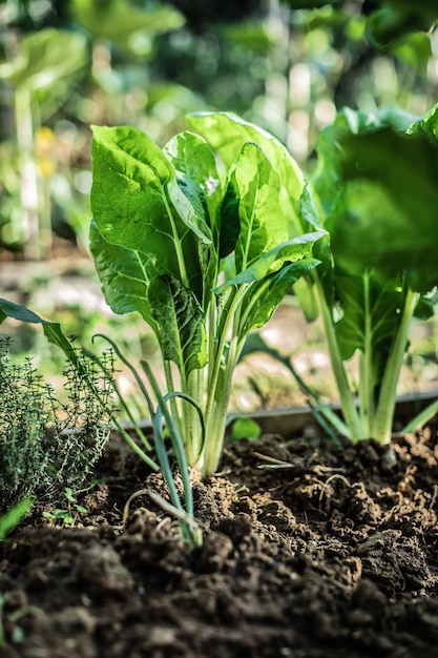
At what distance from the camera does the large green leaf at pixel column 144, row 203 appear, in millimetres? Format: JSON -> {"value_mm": 905}
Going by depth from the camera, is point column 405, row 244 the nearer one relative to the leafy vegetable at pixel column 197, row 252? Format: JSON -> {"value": true}
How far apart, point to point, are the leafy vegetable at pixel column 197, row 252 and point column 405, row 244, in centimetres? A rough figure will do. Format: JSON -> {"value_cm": 25}
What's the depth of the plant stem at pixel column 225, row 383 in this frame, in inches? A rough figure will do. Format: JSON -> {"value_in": 39}
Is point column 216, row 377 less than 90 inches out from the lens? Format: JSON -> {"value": true}
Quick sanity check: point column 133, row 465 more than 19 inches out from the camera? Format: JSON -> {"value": true}
